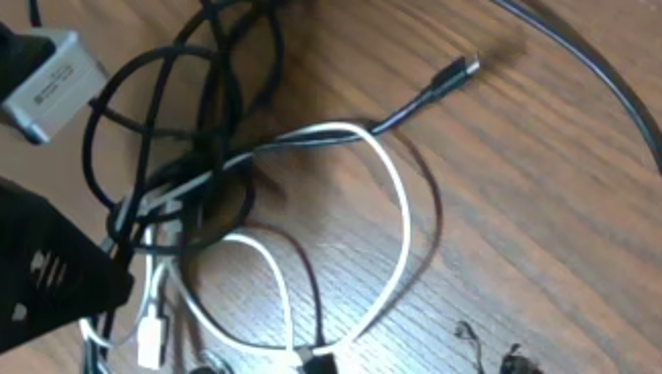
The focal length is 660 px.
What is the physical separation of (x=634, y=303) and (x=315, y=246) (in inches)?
5.62

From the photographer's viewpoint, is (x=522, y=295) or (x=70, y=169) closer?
(x=522, y=295)

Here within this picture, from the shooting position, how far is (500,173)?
285 mm

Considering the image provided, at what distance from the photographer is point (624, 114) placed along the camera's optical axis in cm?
26.5

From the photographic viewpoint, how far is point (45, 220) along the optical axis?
0.828 feet

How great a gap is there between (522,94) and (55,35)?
192mm

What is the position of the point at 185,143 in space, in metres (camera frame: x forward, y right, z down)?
(0.355, -0.077, -0.023)

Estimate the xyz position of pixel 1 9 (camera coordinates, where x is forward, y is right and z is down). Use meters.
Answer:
(0.423, -0.211, -0.114)

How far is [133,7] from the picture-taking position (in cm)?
37.8

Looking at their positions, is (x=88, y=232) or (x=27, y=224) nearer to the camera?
(x=27, y=224)

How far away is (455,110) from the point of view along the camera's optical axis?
0.29 meters

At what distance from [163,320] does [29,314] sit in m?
0.10

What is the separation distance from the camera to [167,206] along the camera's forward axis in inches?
13.80

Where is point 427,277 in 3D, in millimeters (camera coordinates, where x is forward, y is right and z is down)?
(295, 44, 41)

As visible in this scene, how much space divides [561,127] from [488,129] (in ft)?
0.10

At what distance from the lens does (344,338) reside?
1.015 ft

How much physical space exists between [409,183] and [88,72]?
14.4cm

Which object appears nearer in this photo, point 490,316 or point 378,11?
point 490,316

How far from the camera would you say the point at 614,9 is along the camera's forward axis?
0.27m

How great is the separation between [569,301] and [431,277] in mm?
59

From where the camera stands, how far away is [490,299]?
0.28 metres

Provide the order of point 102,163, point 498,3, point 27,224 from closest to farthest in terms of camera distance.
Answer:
1. point 27,224
2. point 498,3
3. point 102,163

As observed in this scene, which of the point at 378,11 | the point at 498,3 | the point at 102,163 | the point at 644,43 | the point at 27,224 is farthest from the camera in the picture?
the point at 102,163
